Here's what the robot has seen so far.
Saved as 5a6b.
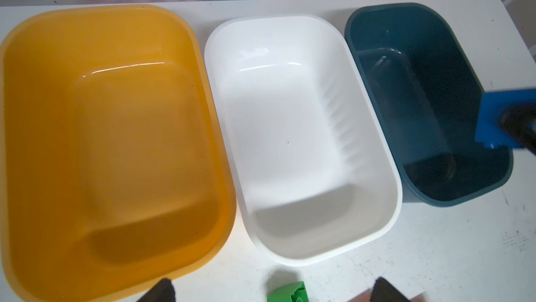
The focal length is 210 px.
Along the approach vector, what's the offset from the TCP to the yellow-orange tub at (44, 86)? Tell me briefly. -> 6.1 inches from the fingertips.
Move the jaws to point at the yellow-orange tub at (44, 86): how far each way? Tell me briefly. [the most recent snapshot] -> Correction is 8.7 inches left and 2.6 inches up.
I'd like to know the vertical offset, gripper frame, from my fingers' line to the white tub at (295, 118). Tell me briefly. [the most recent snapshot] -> Offset is 0.9 inches up.
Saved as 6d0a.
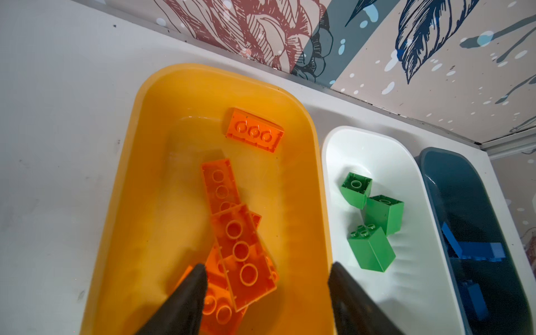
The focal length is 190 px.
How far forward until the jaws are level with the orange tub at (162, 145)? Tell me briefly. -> It's 4.6 inches.
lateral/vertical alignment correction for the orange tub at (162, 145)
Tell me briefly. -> That's 4.0 inches left and 0.7 inches up.
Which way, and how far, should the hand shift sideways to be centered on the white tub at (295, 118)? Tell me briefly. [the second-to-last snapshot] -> 1.4 inches right, more or less.
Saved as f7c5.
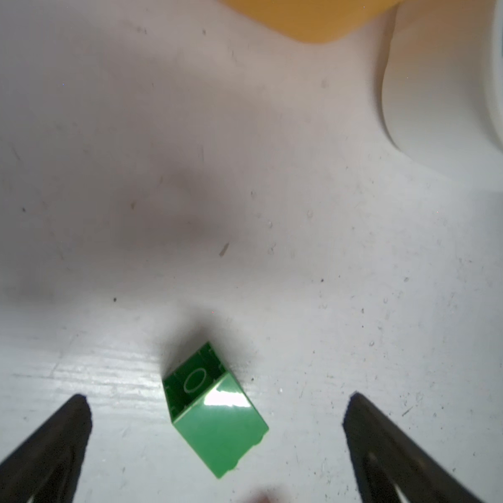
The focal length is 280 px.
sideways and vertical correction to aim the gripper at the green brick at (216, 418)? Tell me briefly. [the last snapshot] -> Move 0.0 inches right and 1.3 inches down to align with the green brick at (216, 418).
